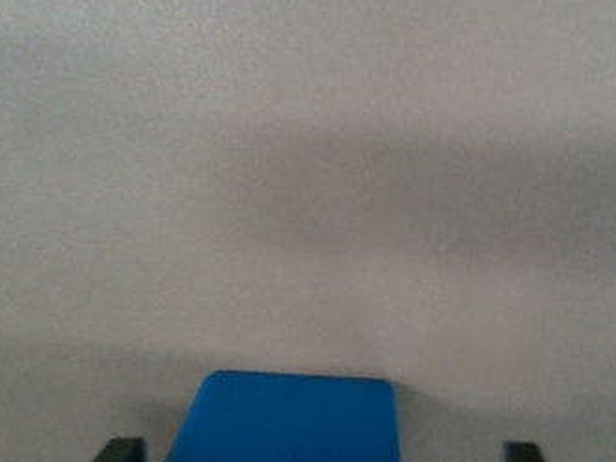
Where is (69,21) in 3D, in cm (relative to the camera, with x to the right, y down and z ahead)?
(-5.4, -4.8, 16.9)

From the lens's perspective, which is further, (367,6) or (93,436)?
(93,436)

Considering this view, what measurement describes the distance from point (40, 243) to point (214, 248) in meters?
0.043

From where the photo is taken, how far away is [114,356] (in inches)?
7.45

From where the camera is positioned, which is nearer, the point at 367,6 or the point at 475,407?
the point at 367,6

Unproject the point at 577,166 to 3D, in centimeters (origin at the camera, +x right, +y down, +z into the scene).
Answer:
(6.5, -1.6, 16.9)

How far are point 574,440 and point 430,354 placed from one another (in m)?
0.046

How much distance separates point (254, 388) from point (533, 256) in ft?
0.250

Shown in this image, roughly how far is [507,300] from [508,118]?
4.6cm

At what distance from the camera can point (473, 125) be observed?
0.168m

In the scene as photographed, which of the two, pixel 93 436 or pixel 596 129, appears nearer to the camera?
pixel 596 129

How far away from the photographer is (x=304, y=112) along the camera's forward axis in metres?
0.170

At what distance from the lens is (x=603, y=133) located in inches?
6.55

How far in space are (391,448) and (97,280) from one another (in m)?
0.083

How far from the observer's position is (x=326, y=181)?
0.571 ft

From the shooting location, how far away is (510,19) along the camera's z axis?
161 mm

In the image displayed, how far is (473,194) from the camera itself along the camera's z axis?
6.78 inches

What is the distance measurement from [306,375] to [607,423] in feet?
0.265

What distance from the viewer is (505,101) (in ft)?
0.545

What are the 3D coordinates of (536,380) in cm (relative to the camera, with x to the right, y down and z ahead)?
(6.0, 3.9, 18.3)

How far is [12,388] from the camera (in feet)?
0.634
